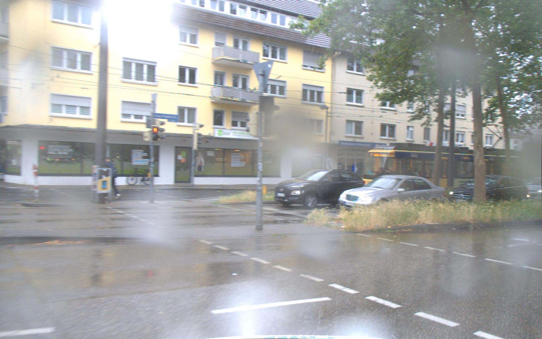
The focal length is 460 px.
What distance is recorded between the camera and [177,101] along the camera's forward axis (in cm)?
3246

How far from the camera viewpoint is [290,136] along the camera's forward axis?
3790cm

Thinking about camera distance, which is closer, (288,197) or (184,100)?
(288,197)

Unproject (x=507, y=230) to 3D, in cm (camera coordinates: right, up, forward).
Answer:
(750, -197, 1470)

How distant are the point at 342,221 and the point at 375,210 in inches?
40.2

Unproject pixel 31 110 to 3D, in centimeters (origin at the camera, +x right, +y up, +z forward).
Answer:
(-1463, 325, 2738)

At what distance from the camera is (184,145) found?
32.8 meters

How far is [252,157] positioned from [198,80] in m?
7.04

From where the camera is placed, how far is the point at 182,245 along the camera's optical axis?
9187mm

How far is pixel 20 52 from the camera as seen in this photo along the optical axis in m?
26.8

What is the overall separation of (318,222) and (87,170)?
21.0m

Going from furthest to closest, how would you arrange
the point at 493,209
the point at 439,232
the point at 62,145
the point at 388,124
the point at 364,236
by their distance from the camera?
the point at 388,124 → the point at 62,145 → the point at 493,209 → the point at 439,232 → the point at 364,236

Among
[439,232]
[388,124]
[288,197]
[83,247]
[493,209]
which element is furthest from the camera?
[388,124]

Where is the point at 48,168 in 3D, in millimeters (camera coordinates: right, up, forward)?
(-13957, -123, 27971)

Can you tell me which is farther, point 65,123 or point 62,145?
point 62,145

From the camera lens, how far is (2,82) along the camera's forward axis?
94.2 feet

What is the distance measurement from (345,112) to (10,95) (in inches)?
1032

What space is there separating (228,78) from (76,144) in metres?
12.0

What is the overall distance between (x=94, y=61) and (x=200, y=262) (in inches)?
1003

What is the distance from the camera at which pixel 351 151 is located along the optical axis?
4172 cm

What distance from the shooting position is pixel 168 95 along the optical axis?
3206 centimetres

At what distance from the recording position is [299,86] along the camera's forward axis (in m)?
38.3

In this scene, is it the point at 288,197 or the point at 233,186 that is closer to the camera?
the point at 288,197
